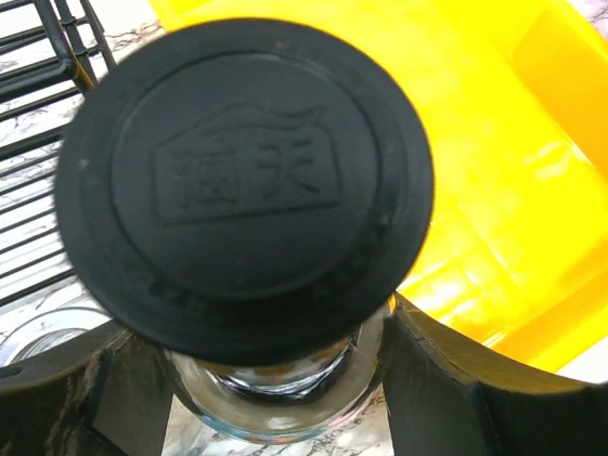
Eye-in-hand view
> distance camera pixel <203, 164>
0.062 meters
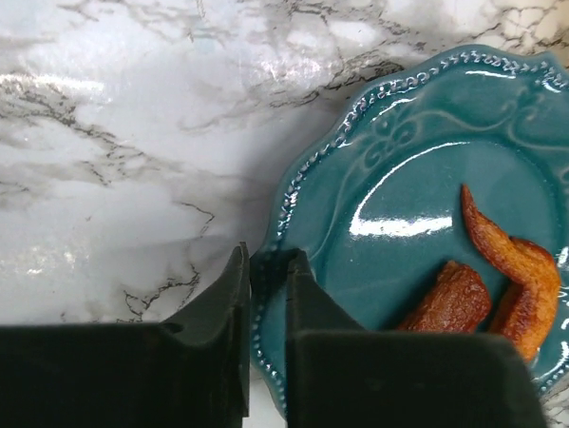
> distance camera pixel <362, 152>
0.148 meters
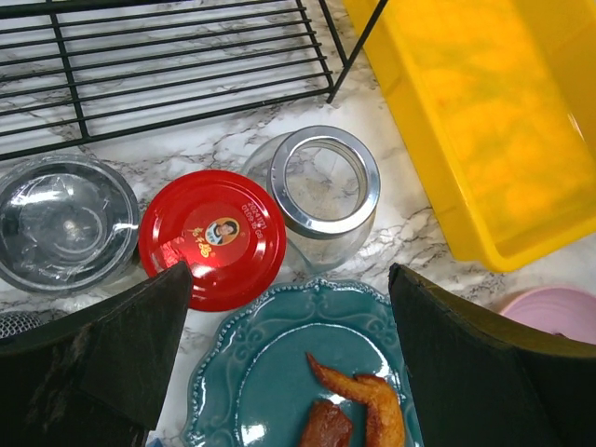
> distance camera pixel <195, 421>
0.247 meters
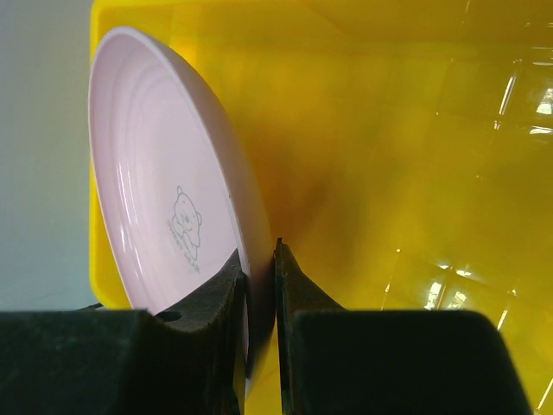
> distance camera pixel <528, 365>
0.160 meters
